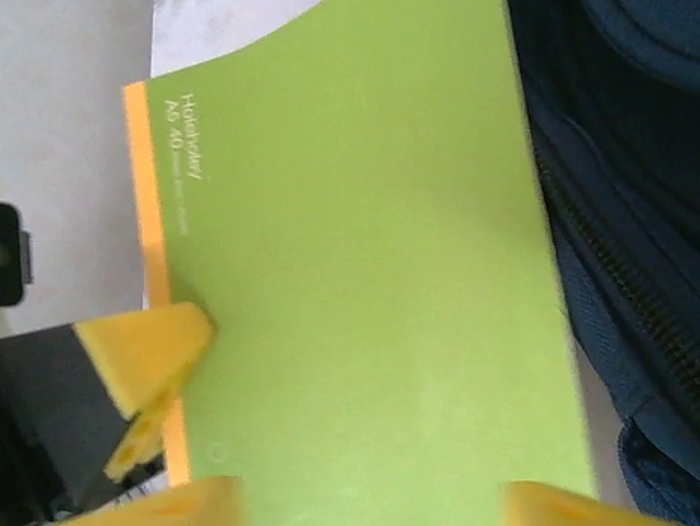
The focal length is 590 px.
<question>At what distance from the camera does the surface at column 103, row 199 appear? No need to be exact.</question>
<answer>60 centimeters from the camera.</answer>
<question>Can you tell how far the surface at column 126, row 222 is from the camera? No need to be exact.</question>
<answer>Somewhere near 62 centimeters.</answer>
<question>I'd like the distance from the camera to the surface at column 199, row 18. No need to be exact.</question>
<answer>The surface at column 199, row 18 sits about 44 centimeters away.</answer>
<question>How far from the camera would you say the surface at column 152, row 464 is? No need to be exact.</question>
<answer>Its depth is about 17 centimeters.</answer>
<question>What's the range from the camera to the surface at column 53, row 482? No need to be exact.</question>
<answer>Somewhere near 17 centimeters.</answer>
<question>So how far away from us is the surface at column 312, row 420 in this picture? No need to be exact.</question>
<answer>Estimated at 16 centimeters.</answer>
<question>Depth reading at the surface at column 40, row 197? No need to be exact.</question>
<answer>Estimated at 57 centimeters.</answer>
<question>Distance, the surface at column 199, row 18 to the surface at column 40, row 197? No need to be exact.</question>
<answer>roughly 25 centimeters</answer>
